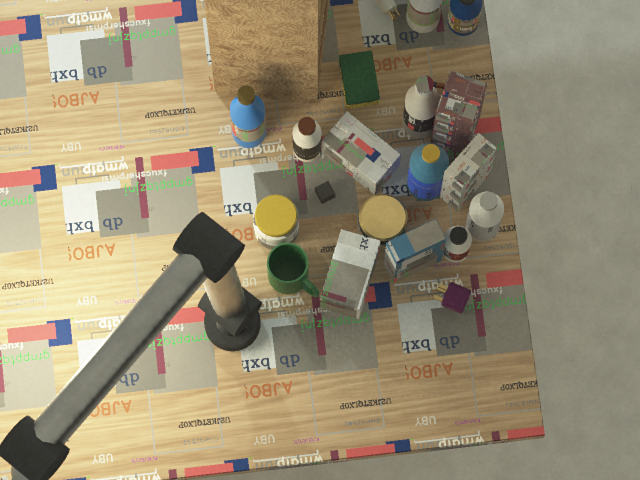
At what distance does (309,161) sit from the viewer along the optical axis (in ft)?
15.534

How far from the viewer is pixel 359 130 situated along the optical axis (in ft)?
15.314

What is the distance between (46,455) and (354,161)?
93.4 cm

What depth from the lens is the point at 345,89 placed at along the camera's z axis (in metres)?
4.737

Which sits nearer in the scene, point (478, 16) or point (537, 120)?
point (478, 16)

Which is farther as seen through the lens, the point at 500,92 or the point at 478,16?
the point at 500,92

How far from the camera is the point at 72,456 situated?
4.613m

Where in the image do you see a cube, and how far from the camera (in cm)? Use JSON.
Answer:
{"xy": [325, 192], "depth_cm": 469.7}

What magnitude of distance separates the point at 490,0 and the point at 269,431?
52.15 inches

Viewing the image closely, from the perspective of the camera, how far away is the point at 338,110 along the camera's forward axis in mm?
4760

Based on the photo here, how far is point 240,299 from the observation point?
4387 millimetres

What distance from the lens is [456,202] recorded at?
4.666m

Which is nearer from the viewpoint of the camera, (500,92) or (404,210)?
(404,210)

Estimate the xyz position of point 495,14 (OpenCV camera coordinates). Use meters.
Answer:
(0.362, -0.465, 5.559)

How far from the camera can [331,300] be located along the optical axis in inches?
181.08

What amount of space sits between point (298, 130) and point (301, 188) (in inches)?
5.73

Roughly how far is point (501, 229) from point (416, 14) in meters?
0.403

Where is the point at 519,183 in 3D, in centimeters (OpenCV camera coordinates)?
(40.5, -11.5, 547.4)
